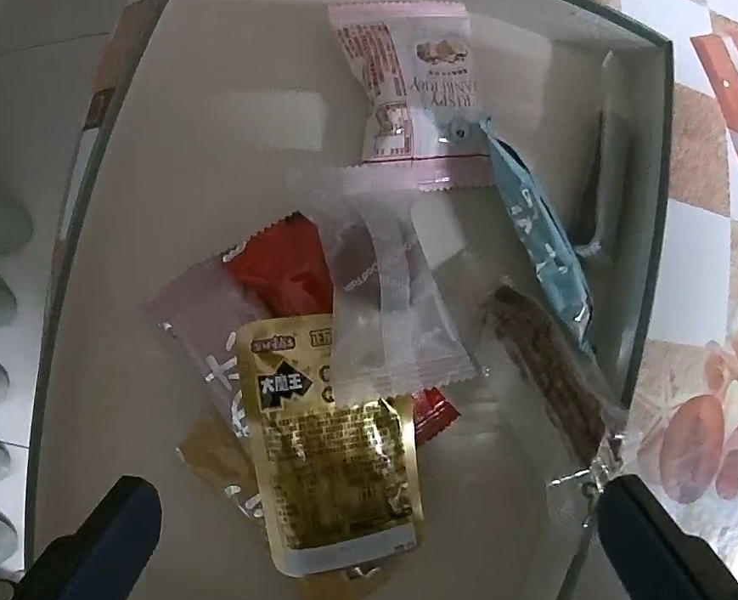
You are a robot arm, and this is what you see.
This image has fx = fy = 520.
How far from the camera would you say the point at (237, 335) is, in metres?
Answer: 0.146 metres
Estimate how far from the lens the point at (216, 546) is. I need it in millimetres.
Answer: 168 millimetres
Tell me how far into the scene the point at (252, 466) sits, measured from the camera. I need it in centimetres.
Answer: 15.6 centimetres
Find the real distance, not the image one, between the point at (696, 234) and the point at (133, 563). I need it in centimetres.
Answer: 22.3 centimetres
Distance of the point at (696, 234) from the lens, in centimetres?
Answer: 18.7 centimetres
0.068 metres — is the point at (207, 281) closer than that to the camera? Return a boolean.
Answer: False
